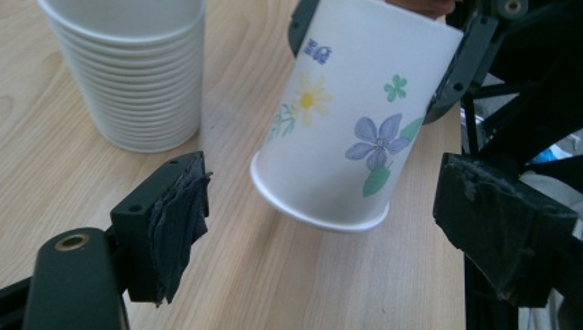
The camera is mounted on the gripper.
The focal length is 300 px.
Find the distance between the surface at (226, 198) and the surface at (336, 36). Straight line: 13.7 centimetres.
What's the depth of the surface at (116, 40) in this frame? Looks like 12.8 centimetres.
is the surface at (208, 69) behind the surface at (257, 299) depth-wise Yes.
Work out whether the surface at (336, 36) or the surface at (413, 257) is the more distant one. The surface at (413, 257) is more distant.
